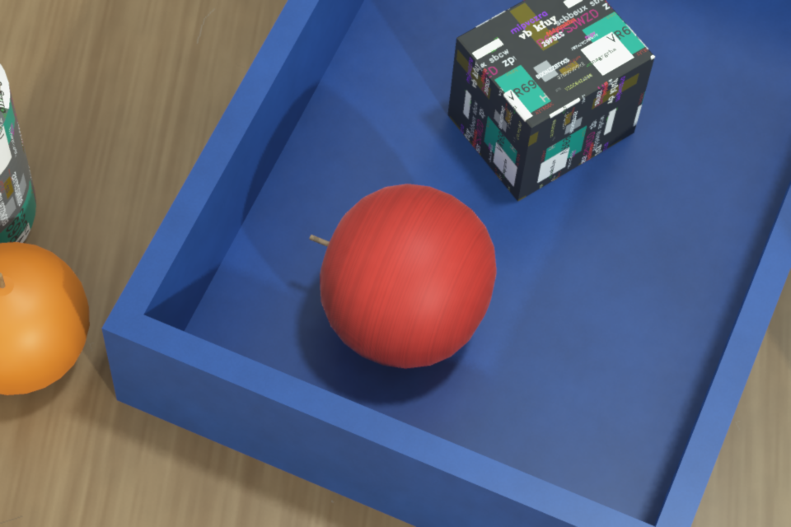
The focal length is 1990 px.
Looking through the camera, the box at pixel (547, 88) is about 92 centimeters away.
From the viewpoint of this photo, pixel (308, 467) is 88 centimeters away.
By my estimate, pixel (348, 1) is 99 centimeters from the camera.
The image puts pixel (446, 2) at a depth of 102 centimeters.
